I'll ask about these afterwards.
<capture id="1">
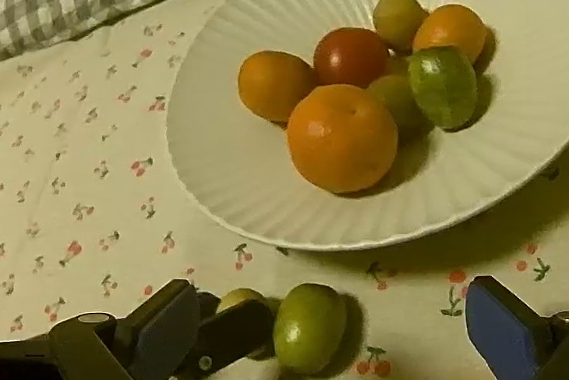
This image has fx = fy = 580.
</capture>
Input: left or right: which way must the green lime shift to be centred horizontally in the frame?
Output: left
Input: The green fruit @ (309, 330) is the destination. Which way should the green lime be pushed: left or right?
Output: left
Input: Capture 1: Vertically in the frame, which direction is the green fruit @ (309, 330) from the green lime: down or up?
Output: down
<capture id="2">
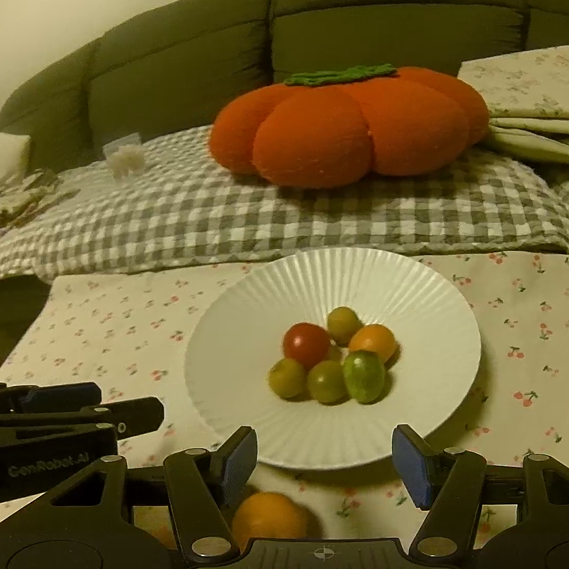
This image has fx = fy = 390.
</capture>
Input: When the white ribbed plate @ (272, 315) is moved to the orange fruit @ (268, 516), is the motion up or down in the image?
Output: down
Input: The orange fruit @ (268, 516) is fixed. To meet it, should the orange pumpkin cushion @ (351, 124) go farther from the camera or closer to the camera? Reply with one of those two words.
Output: closer
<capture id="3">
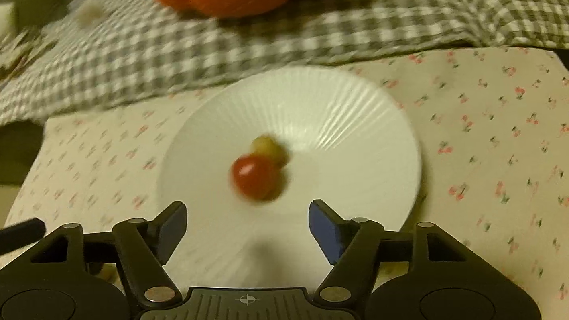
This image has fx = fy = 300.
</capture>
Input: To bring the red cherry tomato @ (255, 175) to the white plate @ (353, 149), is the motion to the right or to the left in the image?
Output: right
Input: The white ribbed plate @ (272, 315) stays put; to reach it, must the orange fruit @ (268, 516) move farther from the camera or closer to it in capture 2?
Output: farther
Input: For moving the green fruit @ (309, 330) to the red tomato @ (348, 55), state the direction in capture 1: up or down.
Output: up
